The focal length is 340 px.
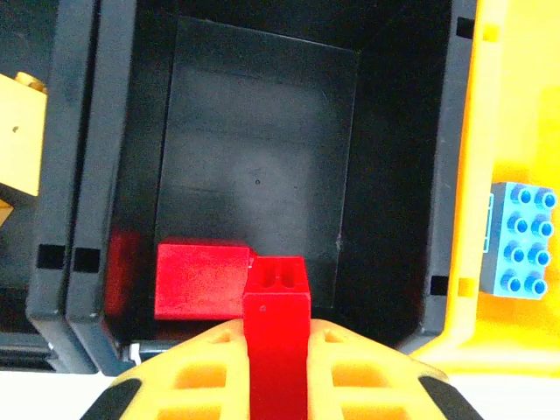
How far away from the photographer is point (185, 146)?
0.565ft

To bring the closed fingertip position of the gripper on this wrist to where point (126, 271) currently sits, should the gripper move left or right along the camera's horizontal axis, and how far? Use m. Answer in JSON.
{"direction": "left", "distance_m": 0.053}

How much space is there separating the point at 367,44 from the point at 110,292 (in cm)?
16.8

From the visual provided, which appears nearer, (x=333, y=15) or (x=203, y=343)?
(x=203, y=343)

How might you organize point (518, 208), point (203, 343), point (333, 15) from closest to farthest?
point (203, 343), point (333, 15), point (518, 208)

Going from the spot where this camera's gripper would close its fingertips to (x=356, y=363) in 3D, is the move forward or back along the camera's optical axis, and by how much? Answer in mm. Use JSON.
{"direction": "back", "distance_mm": 24}

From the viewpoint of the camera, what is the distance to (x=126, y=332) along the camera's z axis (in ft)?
0.416

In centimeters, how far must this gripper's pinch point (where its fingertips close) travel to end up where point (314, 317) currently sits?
9.3

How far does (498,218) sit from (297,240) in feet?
0.370

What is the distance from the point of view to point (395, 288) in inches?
5.16

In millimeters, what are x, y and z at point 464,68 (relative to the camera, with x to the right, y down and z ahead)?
(65, -49, 117)

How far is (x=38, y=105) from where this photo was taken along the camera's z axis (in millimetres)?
133

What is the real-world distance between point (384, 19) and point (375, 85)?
1.18 inches

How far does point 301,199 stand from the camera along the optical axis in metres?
0.183

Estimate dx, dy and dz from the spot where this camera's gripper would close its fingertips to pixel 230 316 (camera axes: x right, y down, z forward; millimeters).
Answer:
(-20, 10, 55)

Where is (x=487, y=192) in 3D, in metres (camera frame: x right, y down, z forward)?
(0.073, -0.006, 0.116)

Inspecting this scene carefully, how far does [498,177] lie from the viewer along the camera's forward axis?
0.675 ft

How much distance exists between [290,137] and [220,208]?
0.052 metres

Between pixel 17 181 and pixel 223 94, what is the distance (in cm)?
9.8

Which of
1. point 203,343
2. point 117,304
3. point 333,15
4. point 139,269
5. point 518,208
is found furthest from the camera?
point 518,208

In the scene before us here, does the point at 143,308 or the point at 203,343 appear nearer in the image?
the point at 203,343

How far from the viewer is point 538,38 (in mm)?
204

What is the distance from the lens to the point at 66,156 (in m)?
0.094

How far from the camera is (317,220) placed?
0.185 m

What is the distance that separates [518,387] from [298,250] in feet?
0.563

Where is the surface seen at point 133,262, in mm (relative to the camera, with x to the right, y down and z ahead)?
(-53, 20, 129)

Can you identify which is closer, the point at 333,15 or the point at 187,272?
the point at 187,272
